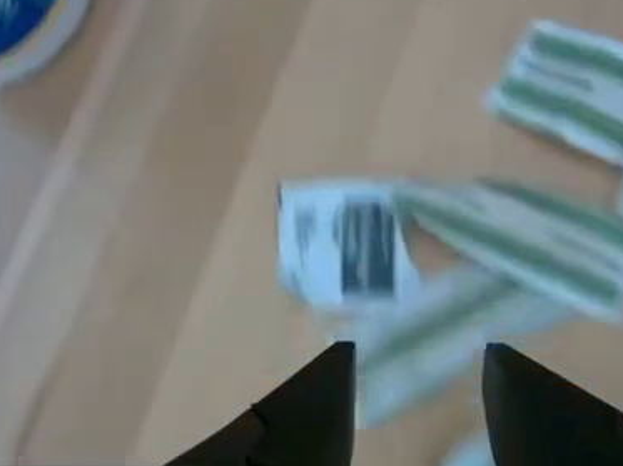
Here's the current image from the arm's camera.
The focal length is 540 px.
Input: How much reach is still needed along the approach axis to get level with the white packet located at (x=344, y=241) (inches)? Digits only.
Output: 3.9
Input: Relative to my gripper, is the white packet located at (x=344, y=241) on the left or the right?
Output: left
